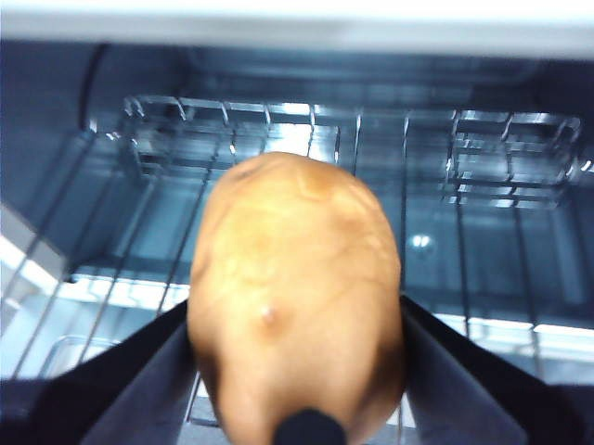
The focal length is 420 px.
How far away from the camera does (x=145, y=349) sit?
0.299ft

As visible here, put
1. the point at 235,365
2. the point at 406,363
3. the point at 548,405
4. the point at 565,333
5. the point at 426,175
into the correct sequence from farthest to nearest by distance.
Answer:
the point at 426,175, the point at 565,333, the point at 406,363, the point at 235,365, the point at 548,405

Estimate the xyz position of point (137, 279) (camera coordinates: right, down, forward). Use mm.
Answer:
(-86, 30, 216)

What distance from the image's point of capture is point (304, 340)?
83 mm

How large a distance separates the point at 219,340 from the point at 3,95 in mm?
143

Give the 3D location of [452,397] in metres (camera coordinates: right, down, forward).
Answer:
(0.032, 0.039, 0.092)

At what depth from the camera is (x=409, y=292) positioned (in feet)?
0.682

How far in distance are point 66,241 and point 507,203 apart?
0.768 ft

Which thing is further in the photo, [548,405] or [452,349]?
[452,349]

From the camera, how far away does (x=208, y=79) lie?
0.298 metres

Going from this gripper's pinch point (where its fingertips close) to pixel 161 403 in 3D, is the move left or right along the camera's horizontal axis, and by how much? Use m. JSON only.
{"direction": "left", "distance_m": 0.033}

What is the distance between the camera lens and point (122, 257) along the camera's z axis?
224mm

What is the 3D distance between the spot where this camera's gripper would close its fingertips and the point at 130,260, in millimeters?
137

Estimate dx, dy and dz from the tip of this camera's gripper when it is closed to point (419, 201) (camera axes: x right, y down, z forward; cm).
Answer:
(6.8, -4.1, 12.5)

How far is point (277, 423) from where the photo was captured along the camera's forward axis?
7.9cm

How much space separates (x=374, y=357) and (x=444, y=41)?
70 mm

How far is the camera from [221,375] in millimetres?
86

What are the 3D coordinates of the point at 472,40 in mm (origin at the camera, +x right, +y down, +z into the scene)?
(36, -39, 90)

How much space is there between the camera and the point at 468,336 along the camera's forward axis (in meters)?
0.194

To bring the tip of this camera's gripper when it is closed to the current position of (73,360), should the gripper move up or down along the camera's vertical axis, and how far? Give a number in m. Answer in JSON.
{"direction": "down", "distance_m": 0.045}

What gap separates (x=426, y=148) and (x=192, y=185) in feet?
0.492

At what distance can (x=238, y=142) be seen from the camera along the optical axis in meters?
0.280

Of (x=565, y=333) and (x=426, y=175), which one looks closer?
(x=565, y=333)

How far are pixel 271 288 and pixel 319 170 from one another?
3.4cm

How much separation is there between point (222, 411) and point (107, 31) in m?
0.097

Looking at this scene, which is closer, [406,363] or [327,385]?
[327,385]

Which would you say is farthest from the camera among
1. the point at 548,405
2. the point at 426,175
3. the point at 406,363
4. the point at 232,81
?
the point at 232,81
